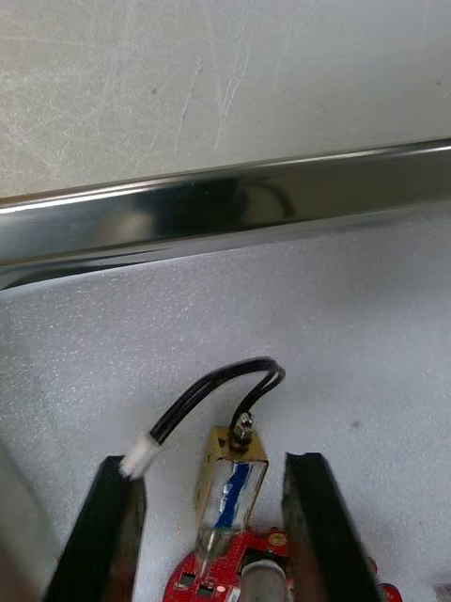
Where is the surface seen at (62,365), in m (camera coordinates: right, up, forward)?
(-0.045, -0.021, 0.107)

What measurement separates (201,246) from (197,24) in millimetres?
52

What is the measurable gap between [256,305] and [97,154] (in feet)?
0.191

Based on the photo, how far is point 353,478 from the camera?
131mm

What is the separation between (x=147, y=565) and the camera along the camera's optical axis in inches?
5.38

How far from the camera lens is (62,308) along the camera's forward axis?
0.333 feet

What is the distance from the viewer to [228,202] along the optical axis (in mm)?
70

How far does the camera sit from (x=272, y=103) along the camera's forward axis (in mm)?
92

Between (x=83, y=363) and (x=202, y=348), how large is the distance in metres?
0.035

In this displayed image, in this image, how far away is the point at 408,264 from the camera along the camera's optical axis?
106 mm

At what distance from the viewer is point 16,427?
4.33 inches

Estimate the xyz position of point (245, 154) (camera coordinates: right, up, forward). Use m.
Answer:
(0.008, 0.036, 0.096)

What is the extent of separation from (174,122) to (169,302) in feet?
0.153

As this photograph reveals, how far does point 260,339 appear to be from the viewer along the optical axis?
0.360ft

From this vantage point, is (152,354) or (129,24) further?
(152,354)

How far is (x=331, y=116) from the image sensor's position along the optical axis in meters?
0.095

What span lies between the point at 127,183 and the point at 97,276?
0.038 m

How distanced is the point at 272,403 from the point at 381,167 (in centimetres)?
7.7

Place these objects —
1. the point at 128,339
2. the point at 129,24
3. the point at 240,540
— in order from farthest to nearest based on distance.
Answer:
the point at 240,540
the point at 128,339
the point at 129,24

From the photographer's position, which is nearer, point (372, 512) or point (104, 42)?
point (104, 42)

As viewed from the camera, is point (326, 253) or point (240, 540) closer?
point (326, 253)

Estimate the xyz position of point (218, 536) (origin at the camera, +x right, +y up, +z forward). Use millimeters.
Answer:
(1, -78, 117)

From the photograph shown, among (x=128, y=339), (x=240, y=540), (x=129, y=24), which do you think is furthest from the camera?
(x=240, y=540)
